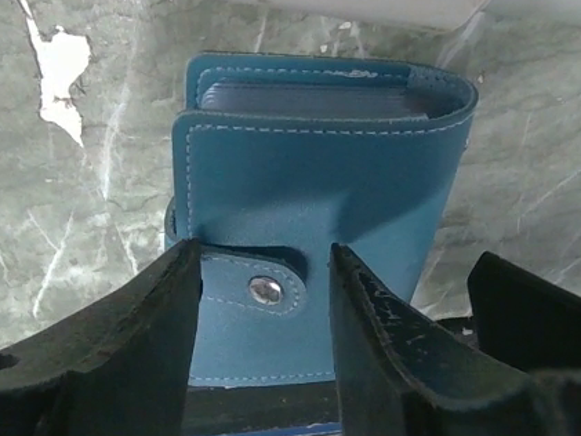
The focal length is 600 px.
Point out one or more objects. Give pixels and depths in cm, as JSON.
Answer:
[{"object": "credit cards", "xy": [313, 101], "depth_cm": 14.5}, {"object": "card holder", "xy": [326, 174], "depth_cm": 14.0}]

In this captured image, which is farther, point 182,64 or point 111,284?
point 111,284

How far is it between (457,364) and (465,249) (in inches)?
5.44

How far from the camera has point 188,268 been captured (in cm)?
12.6

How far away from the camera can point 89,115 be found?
15.9 centimetres

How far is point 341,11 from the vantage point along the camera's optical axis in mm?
85

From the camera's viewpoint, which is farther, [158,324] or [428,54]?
[428,54]

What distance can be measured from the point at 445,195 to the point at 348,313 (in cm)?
6.9

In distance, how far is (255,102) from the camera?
0.464ft

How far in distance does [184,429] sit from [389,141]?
19.4cm

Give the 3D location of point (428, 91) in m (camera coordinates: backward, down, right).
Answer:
(-0.150, -0.032, 0.035)

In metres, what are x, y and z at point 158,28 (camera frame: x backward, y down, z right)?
(-0.144, -0.047, -0.033)

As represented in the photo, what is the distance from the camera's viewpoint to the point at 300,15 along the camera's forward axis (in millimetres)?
144

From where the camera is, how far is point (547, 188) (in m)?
0.19

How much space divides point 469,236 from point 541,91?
0.189ft

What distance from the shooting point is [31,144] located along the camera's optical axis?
16.4 cm

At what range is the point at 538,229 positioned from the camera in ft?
0.67

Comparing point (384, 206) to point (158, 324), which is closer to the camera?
point (158, 324)
